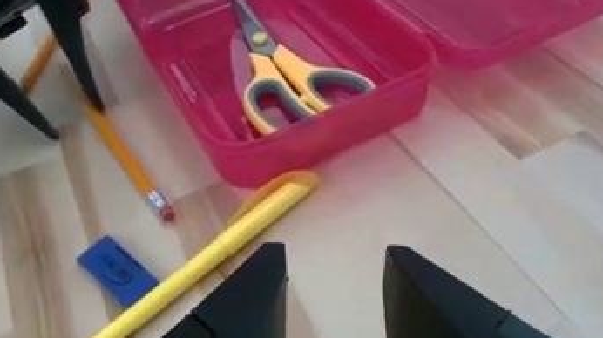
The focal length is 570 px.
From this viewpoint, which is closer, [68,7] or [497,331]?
[497,331]

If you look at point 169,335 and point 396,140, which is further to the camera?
point 396,140

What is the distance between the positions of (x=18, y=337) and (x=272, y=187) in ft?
0.464

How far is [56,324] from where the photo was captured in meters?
0.261

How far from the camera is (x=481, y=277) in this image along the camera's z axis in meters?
0.257

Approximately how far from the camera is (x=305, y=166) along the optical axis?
30.5 cm

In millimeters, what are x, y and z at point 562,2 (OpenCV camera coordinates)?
(178, -114, 394)

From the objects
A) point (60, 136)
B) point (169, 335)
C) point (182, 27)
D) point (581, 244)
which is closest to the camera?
point (169, 335)

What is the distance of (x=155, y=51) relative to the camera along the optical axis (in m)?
0.405

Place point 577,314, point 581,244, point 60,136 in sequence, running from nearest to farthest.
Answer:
point 577,314 < point 581,244 < point 60,136

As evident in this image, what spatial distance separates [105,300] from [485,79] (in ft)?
0.830

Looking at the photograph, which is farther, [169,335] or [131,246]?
[131,246]

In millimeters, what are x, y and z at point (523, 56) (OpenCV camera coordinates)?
(140, -71, 364)

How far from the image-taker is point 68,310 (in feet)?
0.873

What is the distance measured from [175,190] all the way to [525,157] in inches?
7.49

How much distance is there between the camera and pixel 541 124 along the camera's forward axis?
0.320 m

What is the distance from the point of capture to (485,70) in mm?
358

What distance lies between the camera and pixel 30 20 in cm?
46.8

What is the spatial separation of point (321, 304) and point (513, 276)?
3.41 inches

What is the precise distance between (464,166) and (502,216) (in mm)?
37

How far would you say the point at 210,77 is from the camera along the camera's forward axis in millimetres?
378

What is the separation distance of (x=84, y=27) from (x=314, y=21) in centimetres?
19.0

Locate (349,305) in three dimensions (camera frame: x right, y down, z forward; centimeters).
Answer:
(2.1, 6.1, 25.4)
